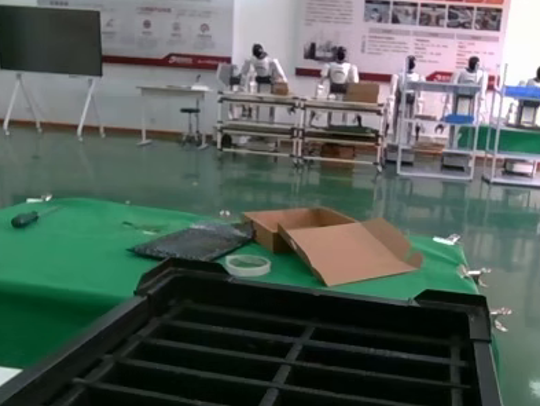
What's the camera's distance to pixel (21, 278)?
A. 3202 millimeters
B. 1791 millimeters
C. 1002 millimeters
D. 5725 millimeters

C

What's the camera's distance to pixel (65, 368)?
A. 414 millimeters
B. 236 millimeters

A

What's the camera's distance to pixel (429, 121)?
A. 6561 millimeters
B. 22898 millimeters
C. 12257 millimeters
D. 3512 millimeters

A

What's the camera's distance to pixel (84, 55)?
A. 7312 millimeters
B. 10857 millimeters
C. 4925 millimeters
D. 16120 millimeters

A

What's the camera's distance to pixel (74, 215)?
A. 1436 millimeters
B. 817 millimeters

A

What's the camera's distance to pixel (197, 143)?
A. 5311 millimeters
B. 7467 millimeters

B

